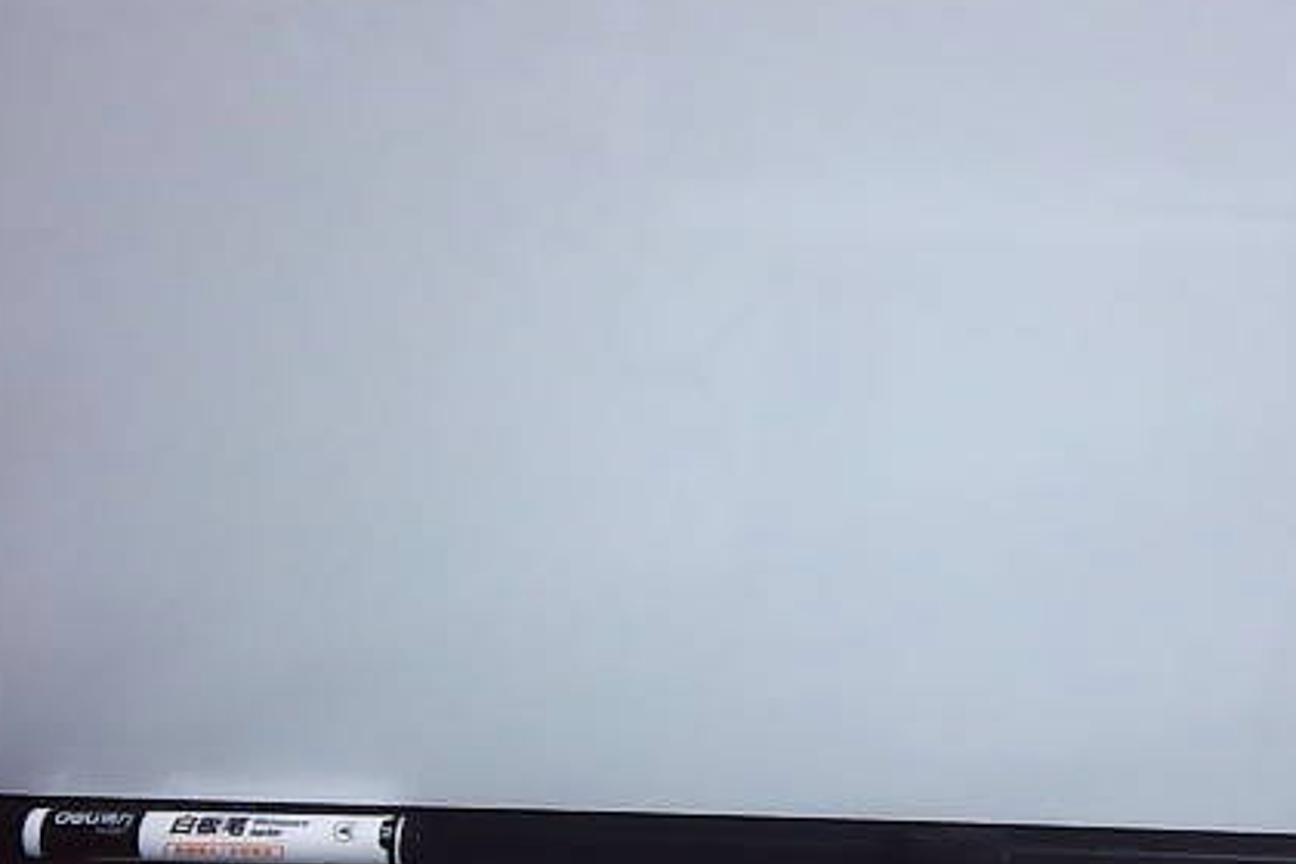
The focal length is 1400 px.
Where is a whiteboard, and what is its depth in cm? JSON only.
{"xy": [887, 337], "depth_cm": 37.0}
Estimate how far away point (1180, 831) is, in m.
0.460
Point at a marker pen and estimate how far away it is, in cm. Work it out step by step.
Location: (63, 831)
Edges: (22, 831), (402, 840)
Span in pixels = √((402 − 22)² + (840 − 831)²) = 380 px
Real span ≈ 11.4 cm
Depth = focal length × real span ÷ span in pixels = 1400 × 11.4 ÷ 380 = 42.0 cm
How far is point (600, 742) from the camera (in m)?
0.437
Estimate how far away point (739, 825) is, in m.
0.453
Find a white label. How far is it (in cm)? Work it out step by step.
Location: (220, 837)
Edges: (140, 836), (399, 841)
Span in pixels = √((399 − 140)² + (841 − 836)²) = 259 px
Real span ≈ 7.8 cm
Depth = focal length × real span ÷ span in pixels = 1400 × 7.8 ÷ 259 = 42.2 cm
